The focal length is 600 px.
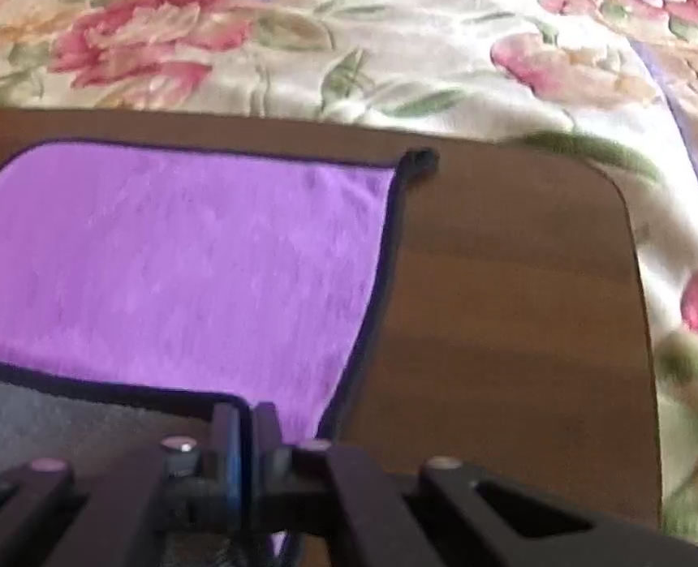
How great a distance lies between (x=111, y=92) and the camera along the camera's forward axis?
1.664ft

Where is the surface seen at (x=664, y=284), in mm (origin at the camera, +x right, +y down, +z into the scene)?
(185, 1, 315)

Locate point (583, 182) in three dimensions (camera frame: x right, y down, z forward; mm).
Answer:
(154, -63, 367)

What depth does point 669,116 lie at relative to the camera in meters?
0.453

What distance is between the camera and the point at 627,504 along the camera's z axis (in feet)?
0.710

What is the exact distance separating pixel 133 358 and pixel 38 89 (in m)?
0.409

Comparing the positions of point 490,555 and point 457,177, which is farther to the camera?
point 457,177

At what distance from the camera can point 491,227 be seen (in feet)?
1.096

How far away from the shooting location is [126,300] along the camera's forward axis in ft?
0.938

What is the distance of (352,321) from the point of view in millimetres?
280

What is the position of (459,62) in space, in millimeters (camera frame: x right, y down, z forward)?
(105, -197, 512)

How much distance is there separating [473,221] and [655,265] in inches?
4.57

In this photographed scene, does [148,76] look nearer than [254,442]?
No

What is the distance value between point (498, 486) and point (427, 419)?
0.166 meters

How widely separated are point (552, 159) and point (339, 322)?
0.205 m

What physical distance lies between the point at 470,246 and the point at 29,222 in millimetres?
263

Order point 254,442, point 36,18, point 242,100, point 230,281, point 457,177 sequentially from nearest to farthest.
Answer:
point 254,442
point 230,281
point 457,177
point 242,100
point 36,18

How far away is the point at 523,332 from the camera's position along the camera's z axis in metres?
0.281

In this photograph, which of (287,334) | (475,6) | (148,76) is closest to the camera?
(287,334)

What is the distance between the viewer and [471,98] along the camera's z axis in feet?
1.477

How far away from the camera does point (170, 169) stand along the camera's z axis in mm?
367

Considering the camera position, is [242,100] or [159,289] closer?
[159,289]

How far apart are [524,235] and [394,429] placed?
14.6 centimetres
